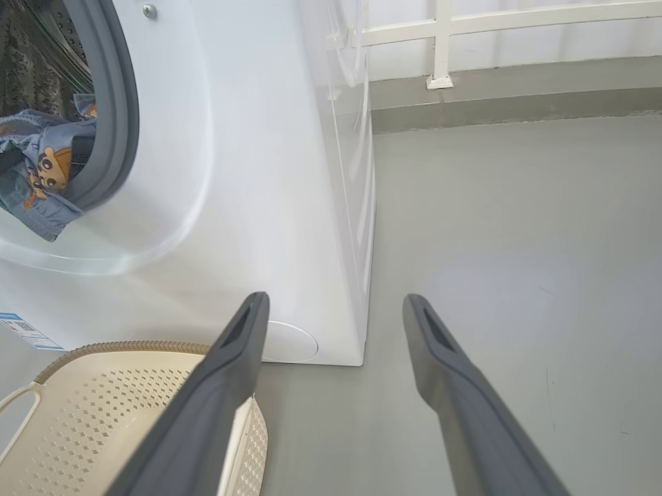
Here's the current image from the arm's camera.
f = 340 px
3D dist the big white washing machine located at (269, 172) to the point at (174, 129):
8.1 cm
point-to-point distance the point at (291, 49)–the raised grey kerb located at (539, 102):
89.9 cm
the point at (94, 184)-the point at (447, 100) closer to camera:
the point at (94, 184)
